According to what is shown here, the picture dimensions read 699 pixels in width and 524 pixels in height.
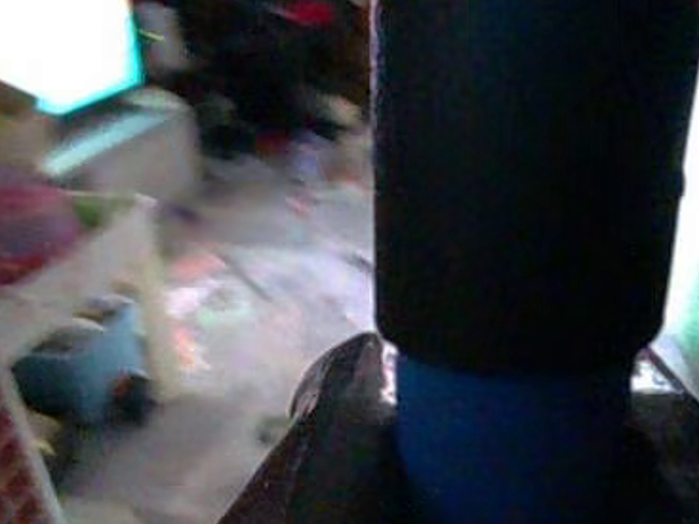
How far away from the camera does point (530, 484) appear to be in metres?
0.06

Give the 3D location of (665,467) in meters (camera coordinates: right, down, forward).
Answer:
(0.026, 0.017, 0.062)

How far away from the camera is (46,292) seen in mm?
1112

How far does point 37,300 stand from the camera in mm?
1097

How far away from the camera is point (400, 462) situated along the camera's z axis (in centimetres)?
6.4

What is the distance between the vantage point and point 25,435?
1.05 metres

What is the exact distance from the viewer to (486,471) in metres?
0.06

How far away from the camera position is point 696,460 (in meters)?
0.06

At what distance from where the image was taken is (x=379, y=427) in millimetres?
66

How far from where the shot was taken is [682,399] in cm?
7.4
